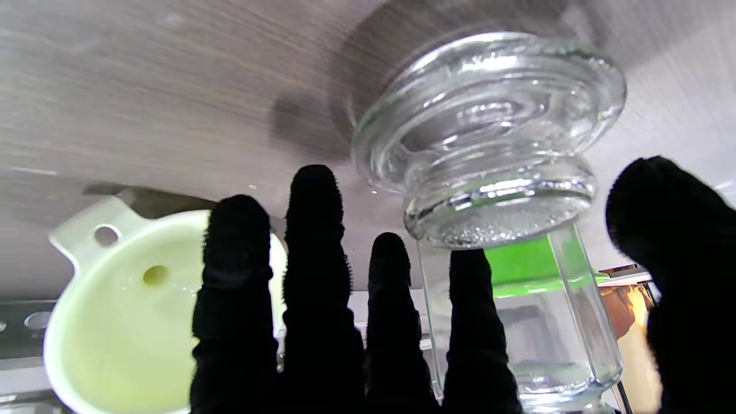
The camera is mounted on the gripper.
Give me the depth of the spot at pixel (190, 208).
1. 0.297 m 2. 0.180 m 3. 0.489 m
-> 2
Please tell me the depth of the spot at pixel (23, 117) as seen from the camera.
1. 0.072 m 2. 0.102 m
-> 2
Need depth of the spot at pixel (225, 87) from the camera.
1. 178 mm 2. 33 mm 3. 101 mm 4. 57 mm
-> 3
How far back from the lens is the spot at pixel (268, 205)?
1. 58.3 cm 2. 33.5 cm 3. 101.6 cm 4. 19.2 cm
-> 4
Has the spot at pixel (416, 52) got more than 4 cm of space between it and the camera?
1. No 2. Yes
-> 2
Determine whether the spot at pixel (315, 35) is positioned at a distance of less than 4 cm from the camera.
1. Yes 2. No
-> 2
